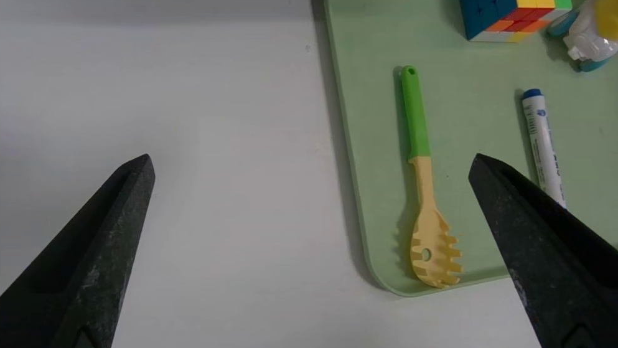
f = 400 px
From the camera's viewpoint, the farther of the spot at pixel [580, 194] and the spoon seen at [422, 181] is the spot at pixel [580, 194].
